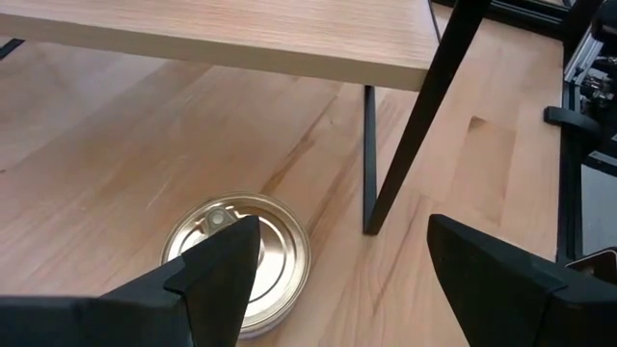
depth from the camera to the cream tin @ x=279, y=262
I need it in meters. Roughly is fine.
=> Looks like 0.19 m.
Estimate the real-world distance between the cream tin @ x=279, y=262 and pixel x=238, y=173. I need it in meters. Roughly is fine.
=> My estimate is 0.11 m.
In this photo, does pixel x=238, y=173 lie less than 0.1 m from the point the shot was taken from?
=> No
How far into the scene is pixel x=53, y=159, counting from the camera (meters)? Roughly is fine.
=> I'd estimate 0.27 m.
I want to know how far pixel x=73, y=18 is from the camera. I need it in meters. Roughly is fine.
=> Somewhere near 0.14 m.
